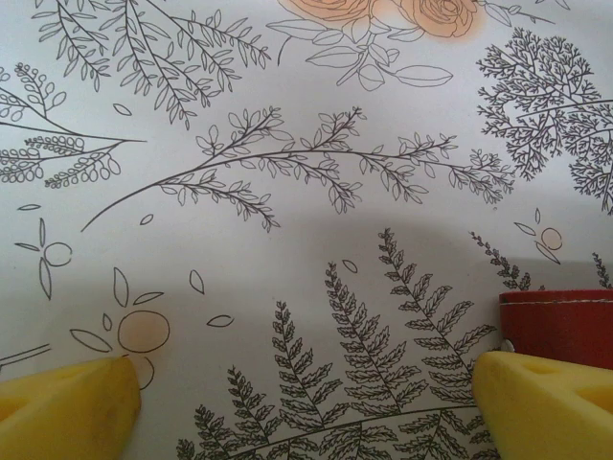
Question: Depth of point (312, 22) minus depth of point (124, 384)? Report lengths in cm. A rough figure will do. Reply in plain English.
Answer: The depth of point (312, 22) exceeds that of point (124, 384) by 4 cm.

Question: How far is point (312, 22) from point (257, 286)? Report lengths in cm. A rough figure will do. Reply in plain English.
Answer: The 3D distance between point (312, 22) and point (257, 286) comes to 9 cm.

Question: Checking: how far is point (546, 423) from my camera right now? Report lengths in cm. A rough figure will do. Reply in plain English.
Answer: Judging by eye, point (546, 423) is 7 cm from the camera.

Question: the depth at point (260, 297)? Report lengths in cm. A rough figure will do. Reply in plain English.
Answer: Judging by eye, point (260, 297) is 10 cm from the camera.

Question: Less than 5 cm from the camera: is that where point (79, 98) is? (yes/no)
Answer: no

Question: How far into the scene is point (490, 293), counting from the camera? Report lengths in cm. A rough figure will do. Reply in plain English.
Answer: The distance from the camera to point (490, 293) is 11 cm.

